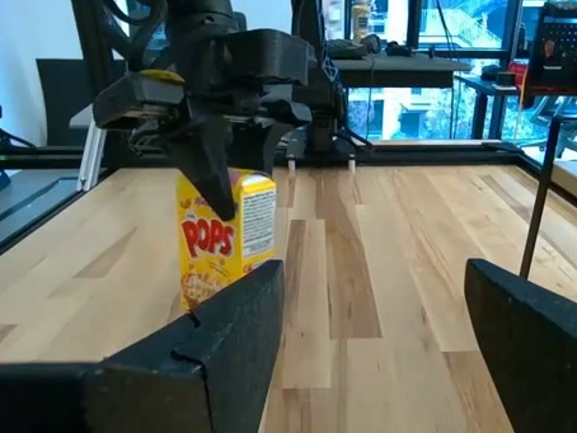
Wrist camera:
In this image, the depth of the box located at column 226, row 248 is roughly 12 inches.
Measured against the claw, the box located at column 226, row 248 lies left.
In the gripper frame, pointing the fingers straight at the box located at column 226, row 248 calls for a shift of 4 inches left and 3 inches down.
